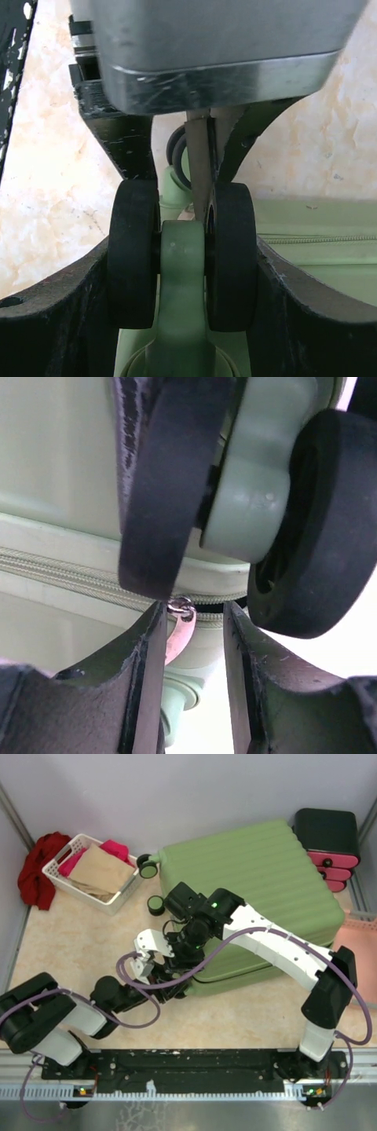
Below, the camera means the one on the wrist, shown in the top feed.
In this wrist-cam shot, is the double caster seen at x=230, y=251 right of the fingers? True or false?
True.
